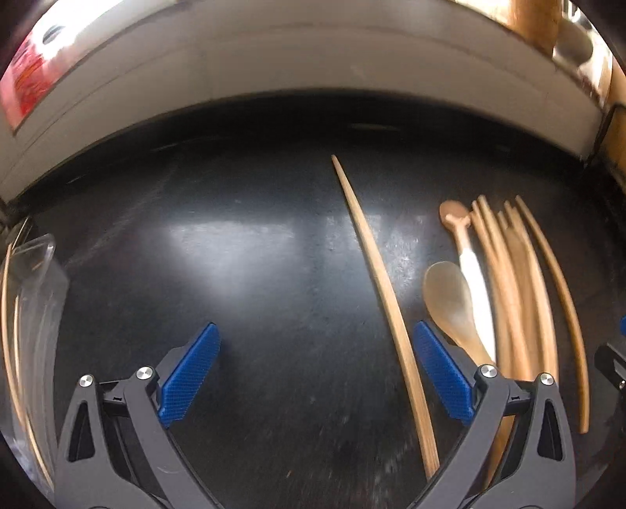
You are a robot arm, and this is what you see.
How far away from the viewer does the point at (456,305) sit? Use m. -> About 0.117 m.
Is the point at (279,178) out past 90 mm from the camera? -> Yes.
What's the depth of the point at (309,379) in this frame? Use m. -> About 0.108 m.
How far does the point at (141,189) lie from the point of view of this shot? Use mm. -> About 193 mm.
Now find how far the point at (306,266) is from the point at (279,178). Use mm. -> About 85 mm.
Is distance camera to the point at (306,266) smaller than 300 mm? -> Yes.
